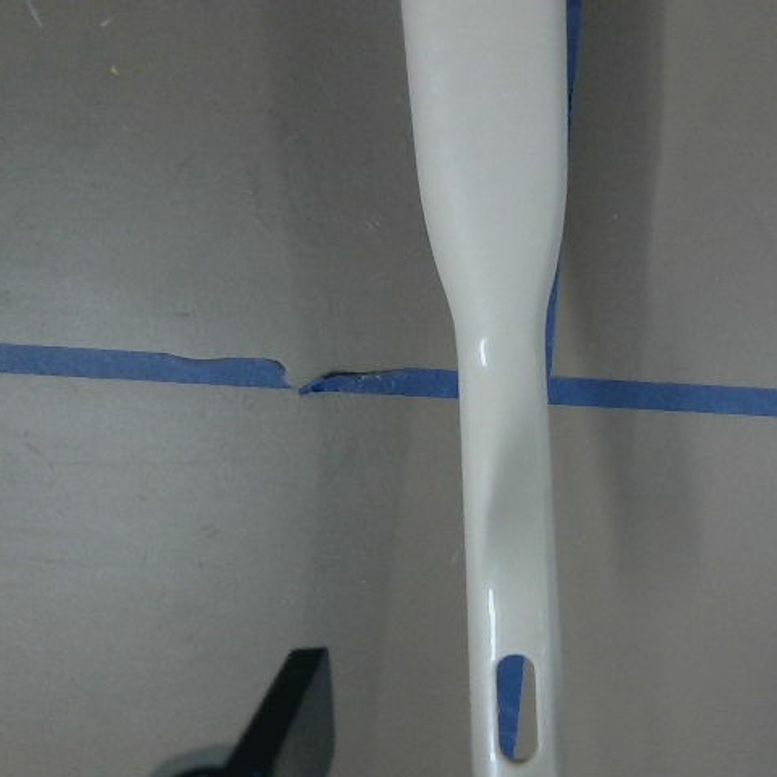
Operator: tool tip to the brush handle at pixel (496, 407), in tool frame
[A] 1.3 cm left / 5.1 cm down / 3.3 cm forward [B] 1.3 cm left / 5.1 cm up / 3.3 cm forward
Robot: B
